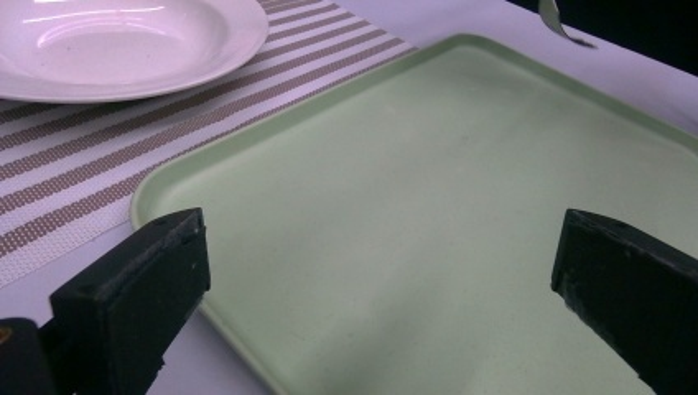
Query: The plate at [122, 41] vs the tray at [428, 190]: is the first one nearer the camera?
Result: No.
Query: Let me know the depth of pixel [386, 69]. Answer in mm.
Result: Depth: 297 millimeters.
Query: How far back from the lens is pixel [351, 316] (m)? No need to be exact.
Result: About 0.16 meters.
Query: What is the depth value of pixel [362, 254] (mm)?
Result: Estimated at 183 millimeters.
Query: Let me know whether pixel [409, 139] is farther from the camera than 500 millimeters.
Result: No.
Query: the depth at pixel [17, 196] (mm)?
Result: The camera is 171 millimeters from pixel [17, 196].
